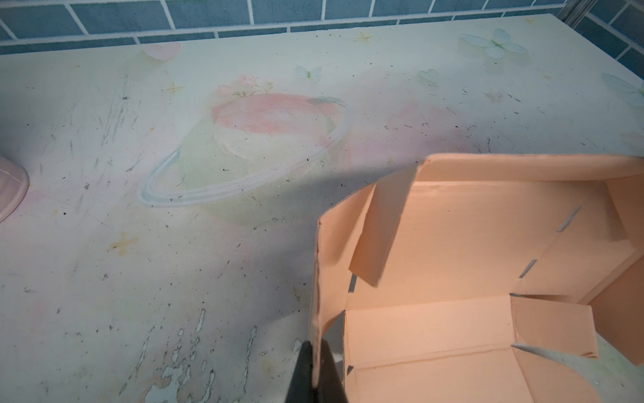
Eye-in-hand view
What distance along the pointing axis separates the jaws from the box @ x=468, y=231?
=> 53 mm
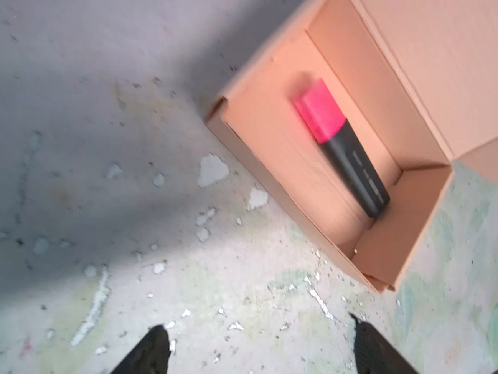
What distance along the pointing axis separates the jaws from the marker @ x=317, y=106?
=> 114 mm
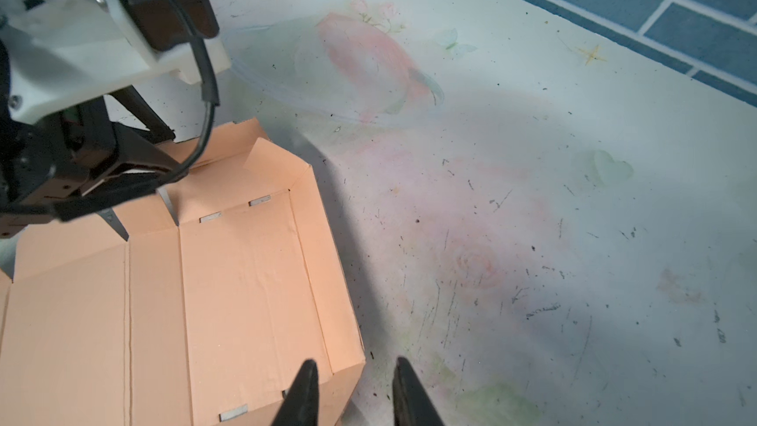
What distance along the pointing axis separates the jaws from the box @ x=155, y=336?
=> 99 mm
